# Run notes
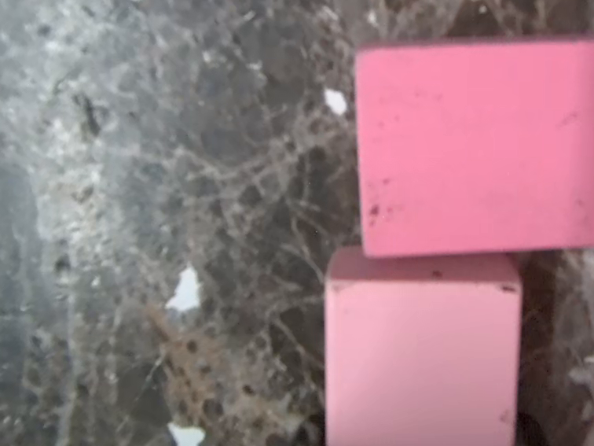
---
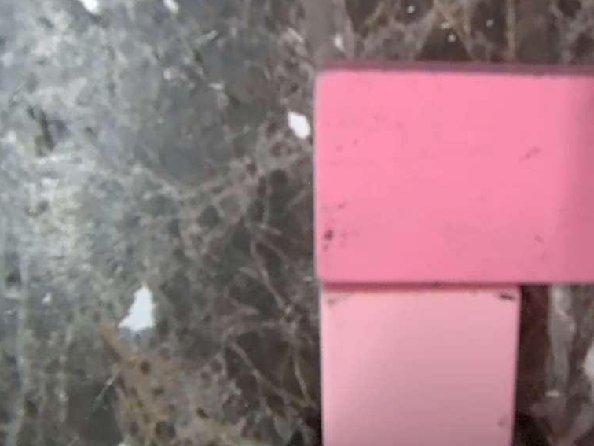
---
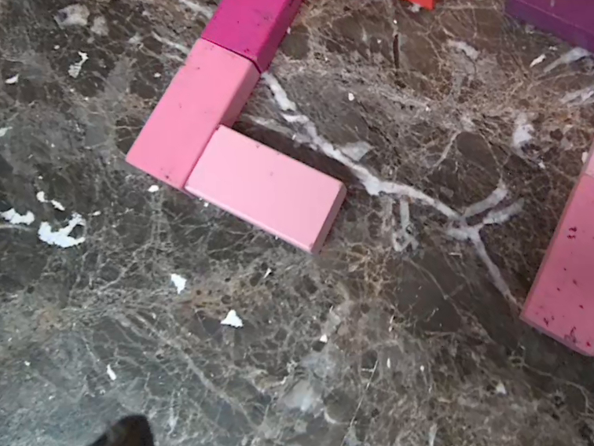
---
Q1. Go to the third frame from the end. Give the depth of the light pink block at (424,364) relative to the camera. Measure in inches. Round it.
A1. 3 inches or so.

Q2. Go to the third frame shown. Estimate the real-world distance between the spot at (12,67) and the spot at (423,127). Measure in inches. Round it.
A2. I'd say 8 inches.

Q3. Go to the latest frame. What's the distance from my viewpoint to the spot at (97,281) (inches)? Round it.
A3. About 10 inches.

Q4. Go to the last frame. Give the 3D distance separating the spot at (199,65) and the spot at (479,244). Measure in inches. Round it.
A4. My estimate is 6 inches.

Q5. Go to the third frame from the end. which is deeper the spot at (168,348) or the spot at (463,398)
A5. The spot at (168,348) is the farther one.

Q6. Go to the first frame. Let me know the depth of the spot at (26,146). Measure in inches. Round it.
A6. It's about 4 inches away.

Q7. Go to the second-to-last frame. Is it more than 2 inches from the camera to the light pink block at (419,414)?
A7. Yes.

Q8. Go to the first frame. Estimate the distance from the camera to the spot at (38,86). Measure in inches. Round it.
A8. Roughly 4 inches from the viewpoint.

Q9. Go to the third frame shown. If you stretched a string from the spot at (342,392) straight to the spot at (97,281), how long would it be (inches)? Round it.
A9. I get 4 inches.

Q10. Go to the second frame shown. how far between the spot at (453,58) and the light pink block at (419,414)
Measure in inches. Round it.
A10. Somewhere around 2 inches.

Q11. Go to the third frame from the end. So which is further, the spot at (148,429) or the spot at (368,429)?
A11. My answer is the spot at (148,429).

